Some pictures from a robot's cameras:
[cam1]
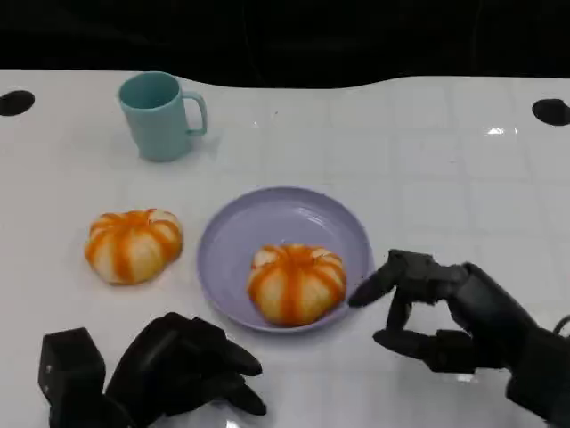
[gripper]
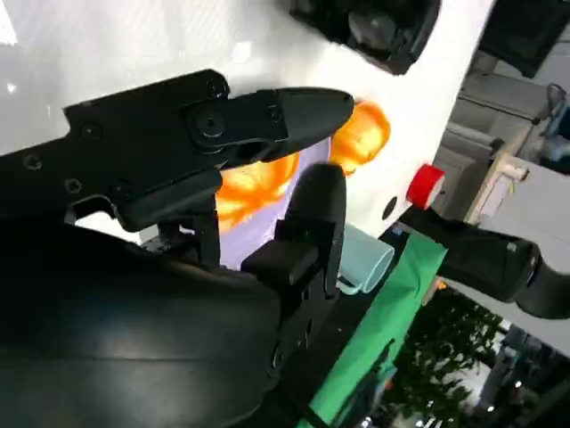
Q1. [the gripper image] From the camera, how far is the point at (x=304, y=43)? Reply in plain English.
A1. Somewhere near 1.0 feet.

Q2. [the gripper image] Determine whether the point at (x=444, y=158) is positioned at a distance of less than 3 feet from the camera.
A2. No.

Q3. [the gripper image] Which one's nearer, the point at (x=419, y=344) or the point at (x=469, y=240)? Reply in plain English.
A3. The point at (x=469, y=240), it seems.

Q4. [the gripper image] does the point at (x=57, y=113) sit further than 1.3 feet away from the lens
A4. No.

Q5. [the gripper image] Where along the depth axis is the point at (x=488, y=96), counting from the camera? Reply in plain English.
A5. Maybe 7.4 feet.

